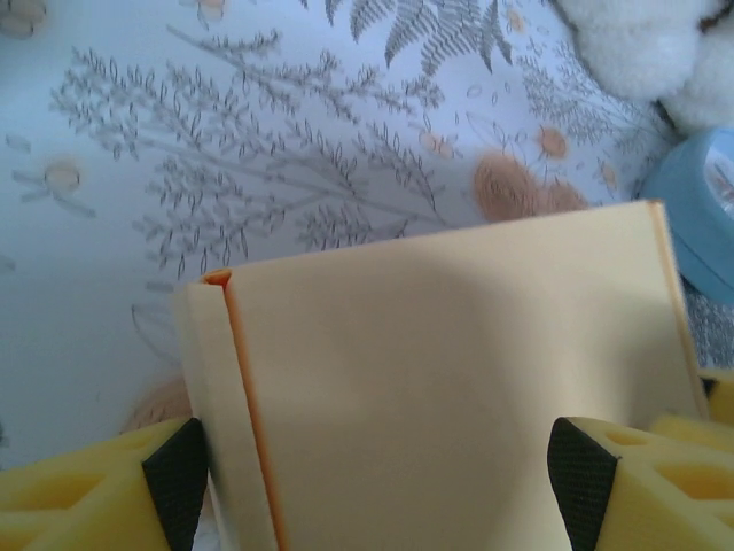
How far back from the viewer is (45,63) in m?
0.138

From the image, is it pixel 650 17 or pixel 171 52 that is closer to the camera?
pixel 171 52

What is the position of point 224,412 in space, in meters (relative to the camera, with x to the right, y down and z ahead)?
(-0.025, 0.024, 0.077)

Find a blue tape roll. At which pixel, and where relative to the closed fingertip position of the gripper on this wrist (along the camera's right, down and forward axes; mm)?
(705, 207), offset (171, -70, 135)

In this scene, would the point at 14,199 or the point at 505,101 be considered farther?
the point at 505,101

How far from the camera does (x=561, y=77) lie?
0.886 feet

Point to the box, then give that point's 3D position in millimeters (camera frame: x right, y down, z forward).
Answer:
[447, 380], at (17, 24, 101)

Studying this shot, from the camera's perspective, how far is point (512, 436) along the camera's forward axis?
0.356 ft

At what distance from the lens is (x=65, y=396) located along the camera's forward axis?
0.387 feet

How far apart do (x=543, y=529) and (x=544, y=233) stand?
0.248 ft

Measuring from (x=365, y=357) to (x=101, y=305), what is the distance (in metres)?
0.085

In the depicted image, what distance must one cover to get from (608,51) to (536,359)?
0.240m

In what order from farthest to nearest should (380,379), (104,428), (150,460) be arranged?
(104,428)
(380,379)
(150,460)

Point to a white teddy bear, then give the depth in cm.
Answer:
(654, 47), 25.3 cm

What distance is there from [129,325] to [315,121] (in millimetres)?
103

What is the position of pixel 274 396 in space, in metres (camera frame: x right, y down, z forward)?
(-0.017, 0.022, 0.081)

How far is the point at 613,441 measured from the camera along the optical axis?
7.6 centimetres

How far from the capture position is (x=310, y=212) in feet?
0.546

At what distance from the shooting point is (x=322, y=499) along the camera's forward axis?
86 millimetres

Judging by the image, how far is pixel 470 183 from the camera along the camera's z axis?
209 mm
